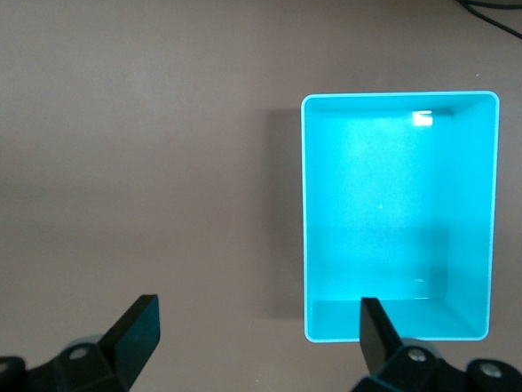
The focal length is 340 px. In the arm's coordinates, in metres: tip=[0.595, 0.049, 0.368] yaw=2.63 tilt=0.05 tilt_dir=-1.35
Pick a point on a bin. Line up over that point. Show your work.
Bin: pixel (399, 215)
Going straight down, the gripper lands at: (284, 199)
Offset right in the image ≈ 0.178 m
Offset up in the image ≈ -0.026 m
Image right, in the arm's axes = (cos(yaw), sin(yaw)) = (cos(2.63), sin(2.63)) = (-0.872, 0.490)
Image up, in the arm's axes = (-sin(yaw), cos(yaw)) = (-0.490, -0.872)
Move = offset right × image right + offset up × image up = 0.178 × (-0.872, 0.490) + (-0.026) × (-0.490, -0.872) = (-0.142, 0.110) m
Target = tip + move = (0.595, 0.049) + (-0.142, 0.110) = (0.453, 0.159) m
Length of the move = √((-0.142)² + 0.110²) = 0.180 m
Lined up already (within 0.02 m)? 0.180 ≥ 0.02, so no
